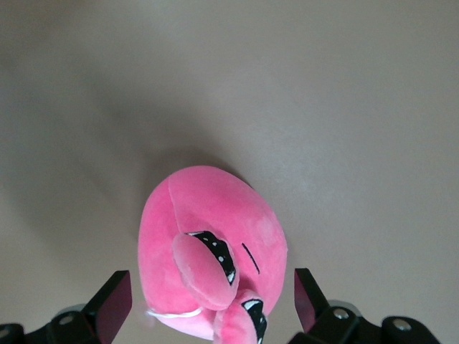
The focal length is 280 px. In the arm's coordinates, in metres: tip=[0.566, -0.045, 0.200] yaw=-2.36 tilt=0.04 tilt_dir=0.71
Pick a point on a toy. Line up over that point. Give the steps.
Toy: pixel (212, 245)
Spot straight below the gripper: (218, 245)
Offset right in the picture ≈ -0.004 m
Offset up in the picture ≈ 0.001 m
Picture right, in the arm's axes = (cos(yaw), sin(yaw)) = (cos(-2.36), sin(-2.36)) = (-0.710, -0.704)
Picture up, in the arm's axes = (-sin(yaw), cos(yaw)) = (0.704, -0.710)
Move = offset right × picture right + offset up × picture up = -0.004 × (-0.710, -0.704) + 0.001 × (0.704, -0.710) = (0.004, 0.002) m
Goal = tip + move = (0.566, -0.045) + (0.004, 0.002) = (0.570, -0.043) m
Length of the move = √(0.004² + 0.002²) = 0.004 m
Lined up before moving (within 0.02 m)? 0.004 < 0.02, so yes
